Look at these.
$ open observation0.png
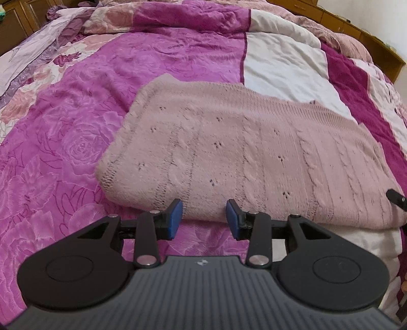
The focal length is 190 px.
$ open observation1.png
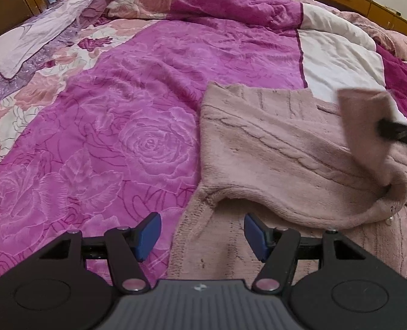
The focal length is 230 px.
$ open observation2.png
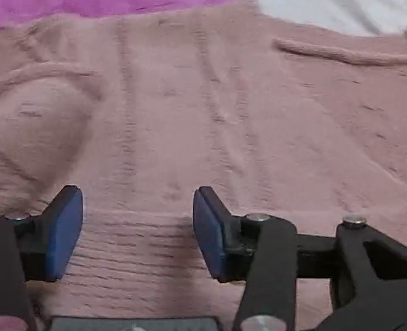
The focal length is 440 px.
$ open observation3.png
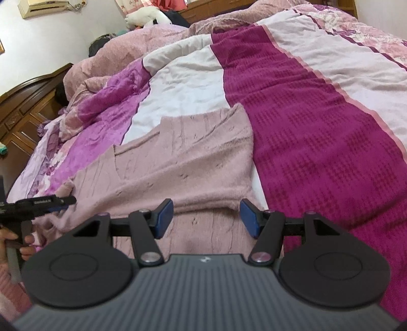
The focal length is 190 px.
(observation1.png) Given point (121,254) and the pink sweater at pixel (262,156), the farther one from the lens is the pink sweater at pixel (262,156).
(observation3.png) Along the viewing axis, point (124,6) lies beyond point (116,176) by 148 centimetres.
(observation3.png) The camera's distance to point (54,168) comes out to 61 centimetres.
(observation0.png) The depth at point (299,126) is 25 centimetres.
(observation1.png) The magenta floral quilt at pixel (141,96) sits 31 centimetres from the camera.
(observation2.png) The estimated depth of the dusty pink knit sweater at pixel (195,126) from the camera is 21 centimetres.
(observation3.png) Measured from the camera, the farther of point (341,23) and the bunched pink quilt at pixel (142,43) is the bunched pink quilt at pixel (142,43).
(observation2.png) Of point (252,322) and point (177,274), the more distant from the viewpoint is point (177,274).
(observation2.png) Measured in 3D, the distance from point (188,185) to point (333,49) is 16 centimetres.
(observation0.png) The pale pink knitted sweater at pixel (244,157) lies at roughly 20 centimetres from the camera.
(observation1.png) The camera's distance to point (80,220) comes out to 18 centimetres.
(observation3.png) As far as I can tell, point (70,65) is 159 centimetres from the camera.
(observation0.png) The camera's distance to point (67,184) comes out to 17 centimetres.
